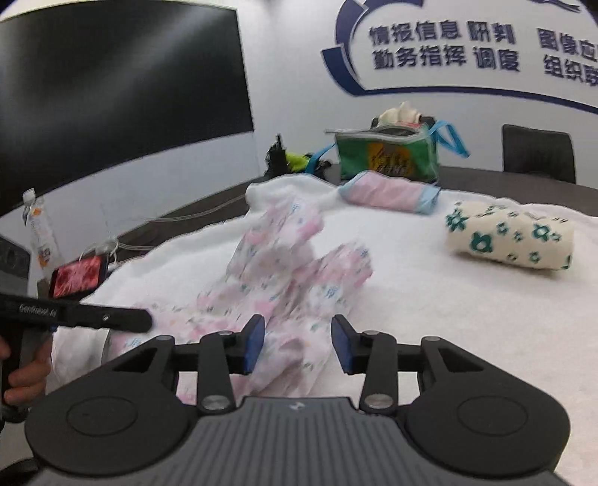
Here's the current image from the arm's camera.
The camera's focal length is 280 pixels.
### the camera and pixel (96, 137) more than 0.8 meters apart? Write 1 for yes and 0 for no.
1

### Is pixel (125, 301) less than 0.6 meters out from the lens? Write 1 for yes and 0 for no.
1

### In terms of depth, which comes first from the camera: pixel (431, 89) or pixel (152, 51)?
That's pixel (152, 51).

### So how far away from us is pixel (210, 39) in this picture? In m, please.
1.88 meters, roughly.

